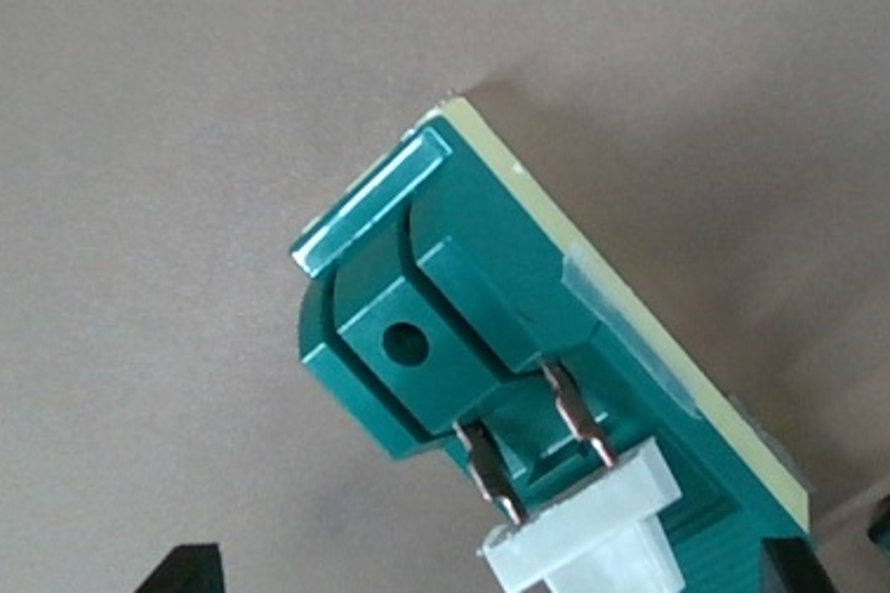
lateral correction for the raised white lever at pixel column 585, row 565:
right
